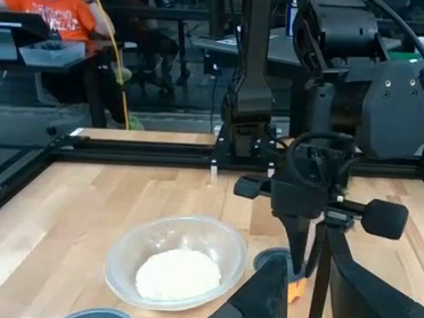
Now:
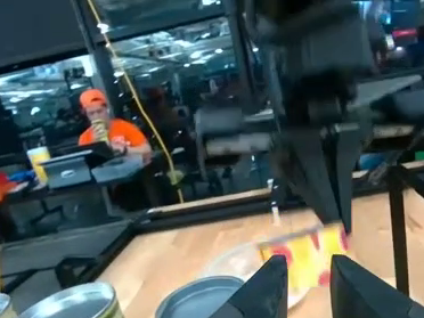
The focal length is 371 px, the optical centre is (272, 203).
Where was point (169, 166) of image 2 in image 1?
[116, 62]
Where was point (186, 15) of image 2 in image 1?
out of view
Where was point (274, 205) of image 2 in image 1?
[213, 164]
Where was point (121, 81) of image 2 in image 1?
out of view
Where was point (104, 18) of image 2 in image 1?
out of view
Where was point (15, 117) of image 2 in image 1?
out of view
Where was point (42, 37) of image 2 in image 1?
out of view
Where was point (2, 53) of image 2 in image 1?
out of view
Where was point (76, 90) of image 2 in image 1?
out of view
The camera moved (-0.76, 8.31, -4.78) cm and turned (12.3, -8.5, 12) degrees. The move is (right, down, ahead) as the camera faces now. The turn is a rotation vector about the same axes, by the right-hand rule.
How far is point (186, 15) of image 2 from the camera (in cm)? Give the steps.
Match in image 1: out of view, so can't triangulate
Depth ≈ 328.3 cm
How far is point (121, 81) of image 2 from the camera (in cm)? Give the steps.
Match in image 1: out of view, so can't triangulate
Depth ≈ 338.7 cm
